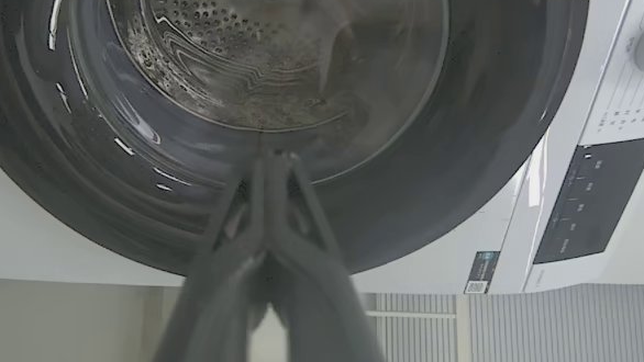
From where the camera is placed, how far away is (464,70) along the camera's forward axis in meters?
0.439

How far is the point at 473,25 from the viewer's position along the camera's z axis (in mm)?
415

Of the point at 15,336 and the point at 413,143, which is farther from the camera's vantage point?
the point at 15,336

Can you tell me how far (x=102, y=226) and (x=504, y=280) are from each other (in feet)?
1.410

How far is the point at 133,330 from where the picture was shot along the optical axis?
64.62 inches

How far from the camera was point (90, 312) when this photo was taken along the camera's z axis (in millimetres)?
1320

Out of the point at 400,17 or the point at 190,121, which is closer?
the point at 400,17

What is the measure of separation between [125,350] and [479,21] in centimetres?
150.0

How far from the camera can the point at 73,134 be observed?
0.465 meters

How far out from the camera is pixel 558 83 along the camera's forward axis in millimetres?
428

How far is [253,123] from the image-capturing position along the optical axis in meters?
0.549

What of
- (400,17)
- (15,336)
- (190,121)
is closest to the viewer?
(400,17)

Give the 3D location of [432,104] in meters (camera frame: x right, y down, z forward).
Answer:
(0.092, -0.065, 0.466)

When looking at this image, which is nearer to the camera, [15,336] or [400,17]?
[400,17]

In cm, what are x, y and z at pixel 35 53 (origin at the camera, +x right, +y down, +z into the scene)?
(-23.5, -10.4, 41.9)

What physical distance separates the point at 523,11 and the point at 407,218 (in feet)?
0.681

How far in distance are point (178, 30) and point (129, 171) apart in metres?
0.142

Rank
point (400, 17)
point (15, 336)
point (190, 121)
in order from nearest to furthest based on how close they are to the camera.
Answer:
point (400, 17)
point (190, 121)
point (15, 336)

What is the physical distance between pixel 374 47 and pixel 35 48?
28.6 centimetres

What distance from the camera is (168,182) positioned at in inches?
20.23

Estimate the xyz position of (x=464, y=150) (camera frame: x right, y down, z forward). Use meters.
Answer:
(0.119, -0.026, 0.471)

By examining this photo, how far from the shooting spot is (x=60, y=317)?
1161mm

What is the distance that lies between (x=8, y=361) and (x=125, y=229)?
0.643m
